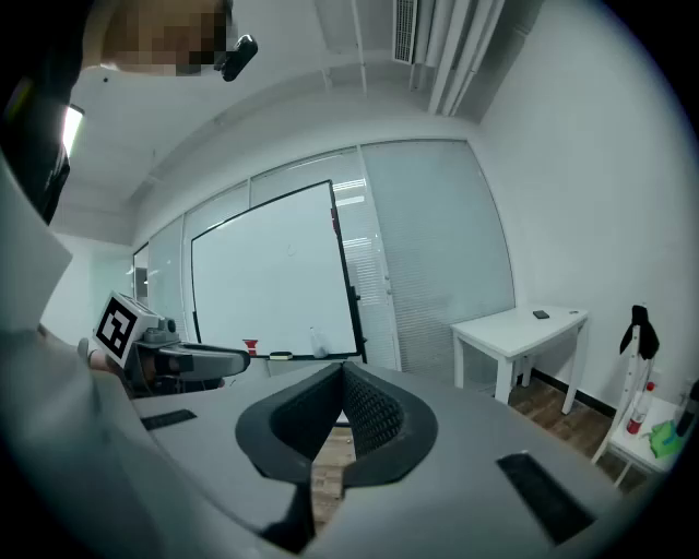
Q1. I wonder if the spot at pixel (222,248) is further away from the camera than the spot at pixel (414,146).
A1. No.

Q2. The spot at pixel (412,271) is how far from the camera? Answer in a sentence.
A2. The spot at pixel (412,271) lies at roughly 1185 millimetres from the camera.

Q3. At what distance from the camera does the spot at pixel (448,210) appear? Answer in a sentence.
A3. The camera is separated from the spot at pixel (448,210) by 1179 millimetres.

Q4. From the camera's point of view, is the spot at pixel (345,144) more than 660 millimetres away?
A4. Yes.

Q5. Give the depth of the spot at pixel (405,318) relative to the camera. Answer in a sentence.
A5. In this image, the depth of the spot at pixel (405,318) is roughly 1168 millimetres.

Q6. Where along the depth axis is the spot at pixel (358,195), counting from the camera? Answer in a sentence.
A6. In this image, the depth of the spot at pixel (358,195) is roughly 1261 millimetres.

